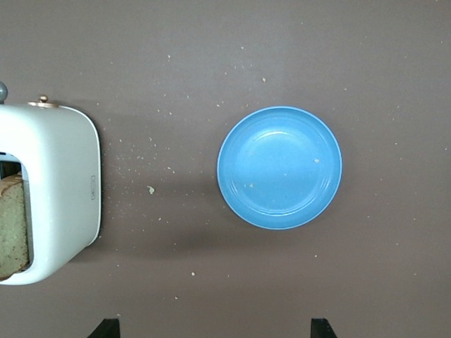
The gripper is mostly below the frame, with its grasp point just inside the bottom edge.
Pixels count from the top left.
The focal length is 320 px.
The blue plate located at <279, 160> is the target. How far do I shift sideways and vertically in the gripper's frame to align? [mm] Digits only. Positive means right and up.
(79, 100)
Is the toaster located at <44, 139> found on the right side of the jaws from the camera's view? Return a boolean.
false
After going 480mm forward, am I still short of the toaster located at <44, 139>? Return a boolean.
false
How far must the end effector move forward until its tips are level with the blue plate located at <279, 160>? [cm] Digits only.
37.4
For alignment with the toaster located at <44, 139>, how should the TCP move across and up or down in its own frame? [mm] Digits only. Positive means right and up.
(-214, 118)
